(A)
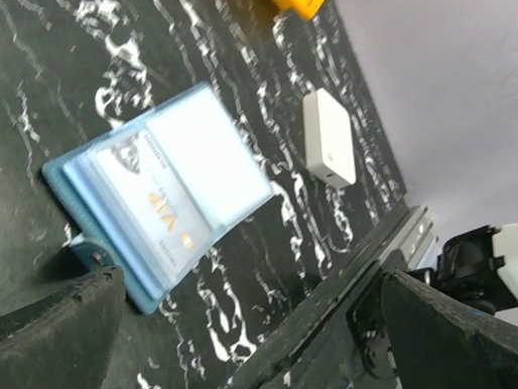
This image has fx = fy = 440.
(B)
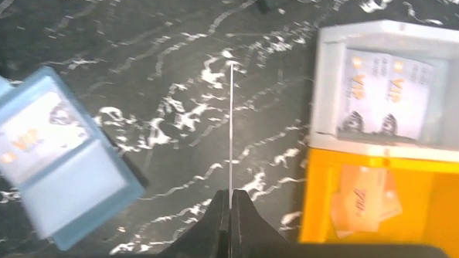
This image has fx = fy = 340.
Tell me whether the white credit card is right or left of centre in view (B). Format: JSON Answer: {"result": "right"}
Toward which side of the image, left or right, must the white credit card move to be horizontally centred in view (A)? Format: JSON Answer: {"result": "right"}
